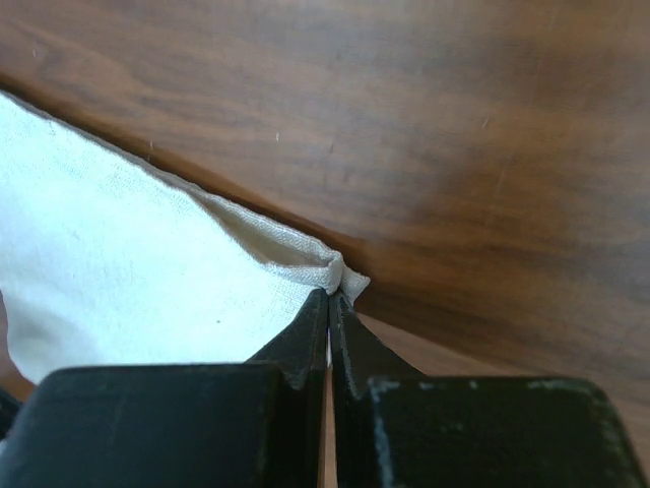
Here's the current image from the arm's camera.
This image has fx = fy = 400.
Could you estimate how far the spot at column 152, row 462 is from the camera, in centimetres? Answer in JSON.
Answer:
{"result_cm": 3.0}
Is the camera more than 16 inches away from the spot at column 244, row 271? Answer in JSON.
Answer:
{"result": false}
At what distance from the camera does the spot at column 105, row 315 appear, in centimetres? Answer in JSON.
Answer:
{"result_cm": 24.6}
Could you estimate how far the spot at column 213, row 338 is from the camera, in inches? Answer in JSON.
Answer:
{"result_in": 7.9}
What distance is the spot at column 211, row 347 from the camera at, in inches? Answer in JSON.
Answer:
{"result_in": 8.0}
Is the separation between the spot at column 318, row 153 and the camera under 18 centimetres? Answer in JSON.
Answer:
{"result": true}
